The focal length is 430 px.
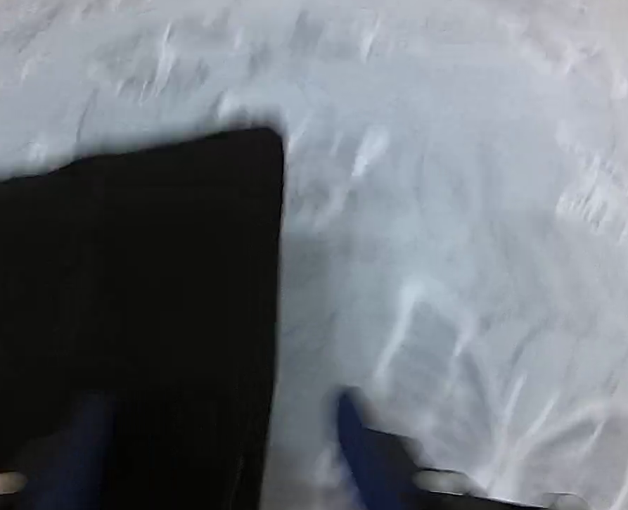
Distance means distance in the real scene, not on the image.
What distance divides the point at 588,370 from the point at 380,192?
0.141 m

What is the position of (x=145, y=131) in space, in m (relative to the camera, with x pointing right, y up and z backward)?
(-0.113, 0.087, -0.277)

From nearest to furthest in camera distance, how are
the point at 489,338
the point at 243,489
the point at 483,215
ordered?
the point at 243,489 < the point at 489,338 < the point at 483,215

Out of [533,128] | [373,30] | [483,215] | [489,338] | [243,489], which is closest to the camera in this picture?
[243,489]

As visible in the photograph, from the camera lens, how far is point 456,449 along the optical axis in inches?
6.36

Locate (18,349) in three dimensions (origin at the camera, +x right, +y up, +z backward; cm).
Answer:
(-13.8, -4.4, -16.8)

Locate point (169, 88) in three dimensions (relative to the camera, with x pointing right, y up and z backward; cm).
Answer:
(-10.3, 12.8, -30.0)

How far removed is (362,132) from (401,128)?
0.079 feet

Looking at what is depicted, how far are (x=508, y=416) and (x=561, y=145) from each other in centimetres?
17.2

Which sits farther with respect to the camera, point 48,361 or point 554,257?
point 554,257

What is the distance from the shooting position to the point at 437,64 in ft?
0.941

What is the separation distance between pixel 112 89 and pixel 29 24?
0.319m

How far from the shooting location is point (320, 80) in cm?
28.6

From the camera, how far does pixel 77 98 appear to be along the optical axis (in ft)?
1.038

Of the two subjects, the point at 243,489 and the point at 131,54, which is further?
the point at 131,54

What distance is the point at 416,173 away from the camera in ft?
0.773

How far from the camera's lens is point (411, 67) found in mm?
286

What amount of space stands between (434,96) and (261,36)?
0.152 m

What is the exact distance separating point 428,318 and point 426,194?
0.070 meters

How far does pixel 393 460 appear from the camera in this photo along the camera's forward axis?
89 millimetres

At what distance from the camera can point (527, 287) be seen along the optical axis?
196 millimetres

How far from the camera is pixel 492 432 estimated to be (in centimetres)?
16.3

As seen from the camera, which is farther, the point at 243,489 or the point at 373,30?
the point at 373,30
